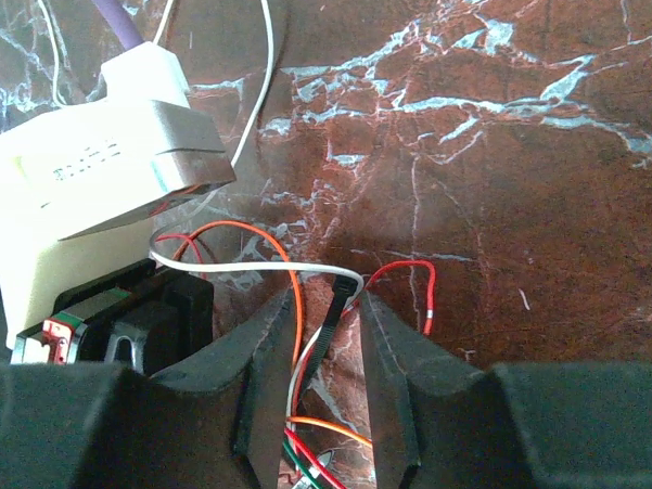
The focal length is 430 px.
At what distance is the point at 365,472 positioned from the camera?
2.49 inches

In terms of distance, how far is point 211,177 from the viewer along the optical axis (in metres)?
0.117

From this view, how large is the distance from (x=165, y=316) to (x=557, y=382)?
0.385 feet

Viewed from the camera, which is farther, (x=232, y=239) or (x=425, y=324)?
(x=232, y=239)

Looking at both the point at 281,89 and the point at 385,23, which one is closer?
the point at 385,23

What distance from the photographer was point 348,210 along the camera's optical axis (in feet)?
0.501

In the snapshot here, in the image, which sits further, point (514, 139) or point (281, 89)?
point (281, 89)

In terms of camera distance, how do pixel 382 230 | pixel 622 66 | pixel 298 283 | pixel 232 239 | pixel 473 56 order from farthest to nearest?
pixel 232 239 > pixel 298 283 > pixel 382 230 > pixel 473 56 > pixel 622 66

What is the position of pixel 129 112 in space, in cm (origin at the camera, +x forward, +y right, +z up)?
(10.3, -4.7, 3.2)

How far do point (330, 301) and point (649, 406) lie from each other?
0.441 ft

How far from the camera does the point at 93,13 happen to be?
0.786 feet

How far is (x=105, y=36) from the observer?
235 mm

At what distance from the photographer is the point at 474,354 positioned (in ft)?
0.430

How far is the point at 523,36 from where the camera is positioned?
11.1 cm

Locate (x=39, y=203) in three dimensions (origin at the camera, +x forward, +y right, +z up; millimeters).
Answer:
(105, -70, 10)

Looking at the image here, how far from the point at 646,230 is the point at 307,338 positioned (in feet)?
0.389

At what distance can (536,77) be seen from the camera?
11.1 cm

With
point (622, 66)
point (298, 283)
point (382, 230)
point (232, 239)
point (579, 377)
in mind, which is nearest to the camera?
point (579, 377)

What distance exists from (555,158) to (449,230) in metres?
0.035

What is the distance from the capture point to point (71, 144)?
0.341 feet

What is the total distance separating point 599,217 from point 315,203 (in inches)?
3.63

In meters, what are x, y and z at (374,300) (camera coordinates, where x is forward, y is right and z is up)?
(0.130, 0.015, -0.017)

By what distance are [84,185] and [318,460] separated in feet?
0.458
